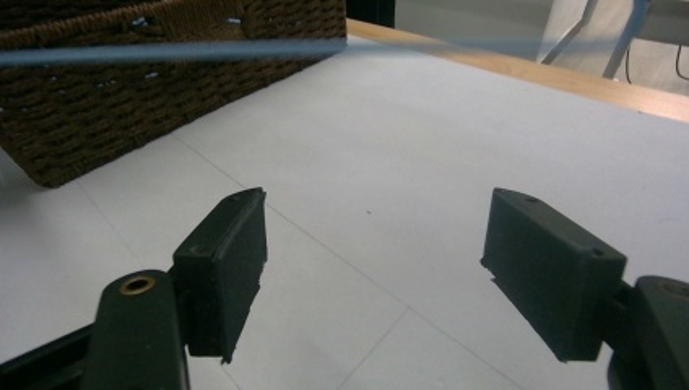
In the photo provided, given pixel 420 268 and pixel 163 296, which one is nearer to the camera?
pixel 163 296

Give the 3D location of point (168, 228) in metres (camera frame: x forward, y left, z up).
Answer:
(0.261, 0.130, -0.025)

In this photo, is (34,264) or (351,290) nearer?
(351,290)

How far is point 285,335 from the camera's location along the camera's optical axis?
7.72 inches

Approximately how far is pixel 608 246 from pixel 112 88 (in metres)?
0.355

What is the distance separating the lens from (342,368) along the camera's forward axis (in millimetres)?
182

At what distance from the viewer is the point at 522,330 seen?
18.8 cm

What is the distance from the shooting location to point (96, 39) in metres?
0.273

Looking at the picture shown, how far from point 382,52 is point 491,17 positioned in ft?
4.641

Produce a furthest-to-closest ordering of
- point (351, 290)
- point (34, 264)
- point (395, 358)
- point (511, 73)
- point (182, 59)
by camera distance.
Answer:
point (511, 73) → point (182, 59) → point (34, 264) → point (351, 290) → point (395, 358)

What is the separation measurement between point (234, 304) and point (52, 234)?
0.272 meters

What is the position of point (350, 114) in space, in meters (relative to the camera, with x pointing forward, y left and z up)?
(0.356, -0.006, 0.080)

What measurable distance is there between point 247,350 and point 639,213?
0.268 m

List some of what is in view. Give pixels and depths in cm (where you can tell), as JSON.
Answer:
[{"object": "blurred blue wire", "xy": [244, 51]}, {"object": "woven wall", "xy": [122, 90], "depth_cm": 30.9}]

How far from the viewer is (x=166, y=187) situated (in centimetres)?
29.4

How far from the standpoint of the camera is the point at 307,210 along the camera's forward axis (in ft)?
0.868

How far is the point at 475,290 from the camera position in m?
0.208

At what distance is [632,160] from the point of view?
10.99 inches
